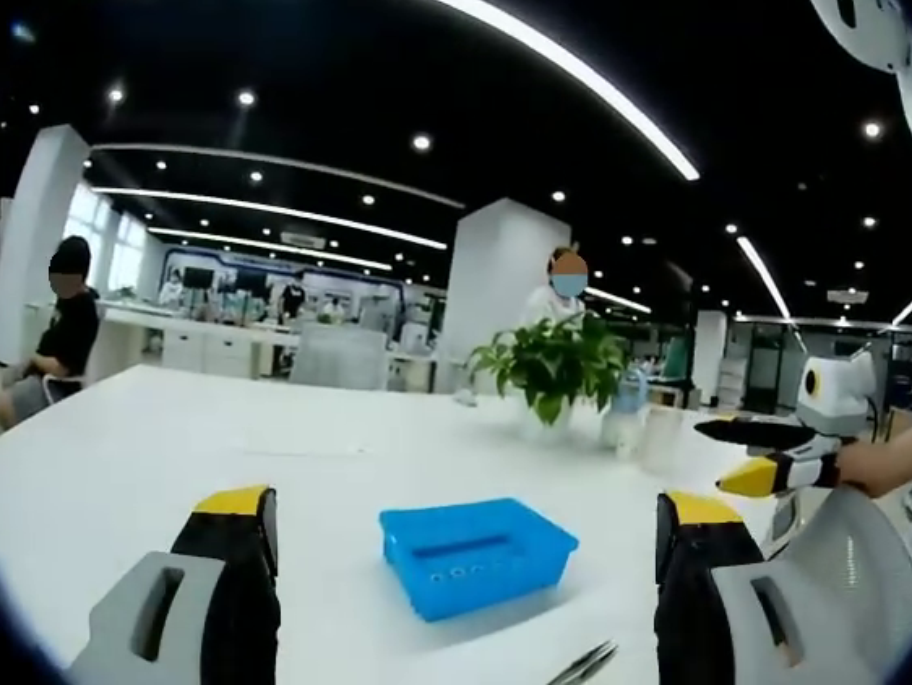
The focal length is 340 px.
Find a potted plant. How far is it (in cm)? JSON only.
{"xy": [565, 361], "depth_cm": 75.1}
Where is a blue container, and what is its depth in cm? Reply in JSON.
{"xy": [460, 559], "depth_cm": 30.5}
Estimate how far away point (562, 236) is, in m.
3.498
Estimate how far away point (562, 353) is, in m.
0.750
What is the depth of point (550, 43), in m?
1.188
